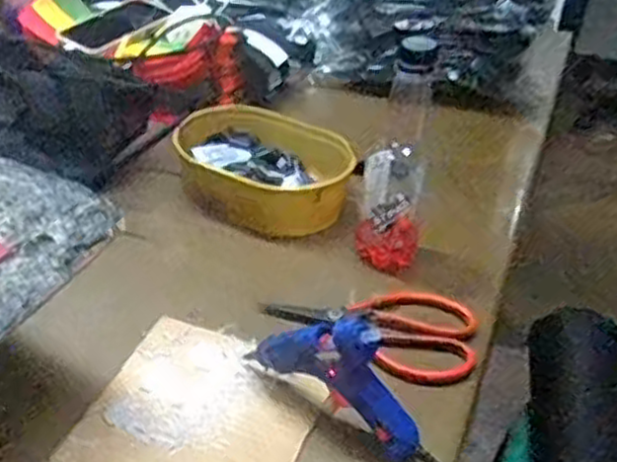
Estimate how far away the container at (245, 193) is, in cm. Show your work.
Opposite edges: (171, 138), (348, 197)
Physical size ≈ 19.2 cm
Size in pixels = √((348 - 171)² + (197 - 138)²) = 187 px
Focal length ≈ 750 px
Depth = focal length · physical size / size in pixels = 750 · 19.2 / 187 = 77.0 cm
